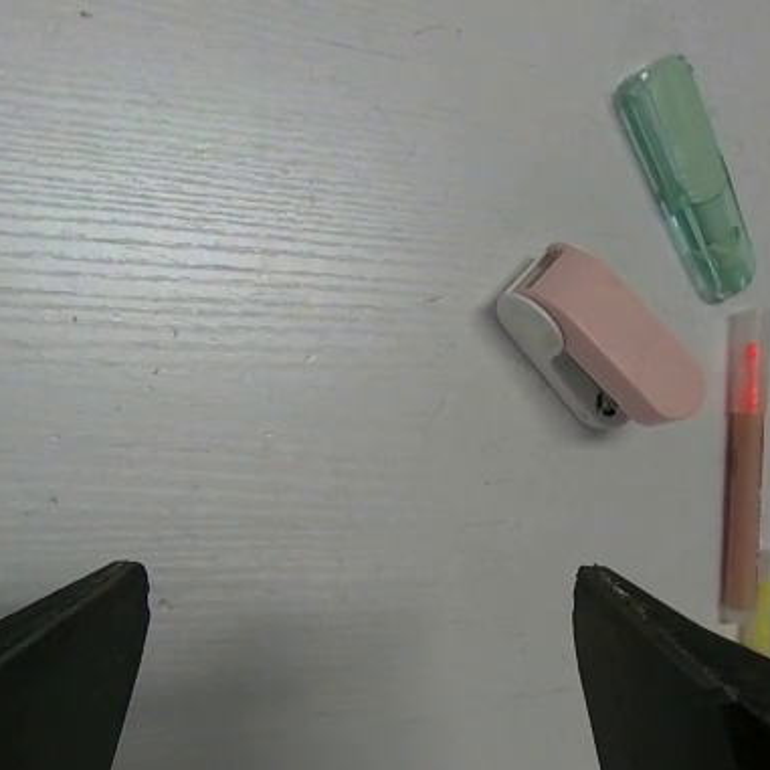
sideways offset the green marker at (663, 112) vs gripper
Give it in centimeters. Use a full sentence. Laterally, the green marker lies away from the gripper tips by 9.8 cm right.
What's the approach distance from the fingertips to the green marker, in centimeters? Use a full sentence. The approach depth from the fingertips to the green marker is about 18.7 cm.
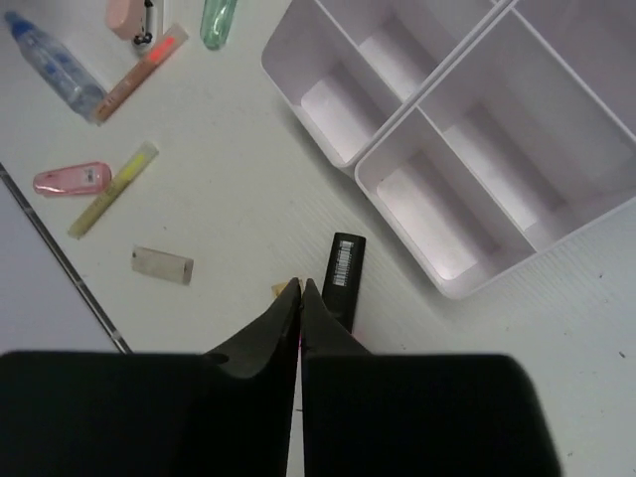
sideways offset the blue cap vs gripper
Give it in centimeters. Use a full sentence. Laterally, the blue cap lies away from the gripper tips by 27.5 cm left.
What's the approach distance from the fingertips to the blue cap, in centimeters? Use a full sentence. The approach depth from the fingertips to the blue cap is about 30.2 cm.
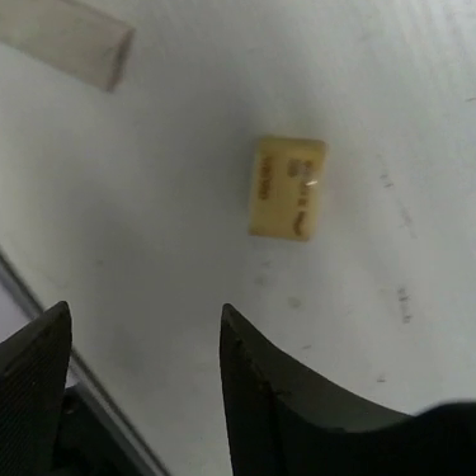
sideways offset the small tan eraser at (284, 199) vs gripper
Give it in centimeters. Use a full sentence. Laterally, the small tan eraser at (284, 199) lies away from the gripper tips by 4.7 cm right.
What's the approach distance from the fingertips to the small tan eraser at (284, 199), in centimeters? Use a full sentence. The approach depth from the fingertips to the small tan eraser at (284, 199) is about 4.0 cm.
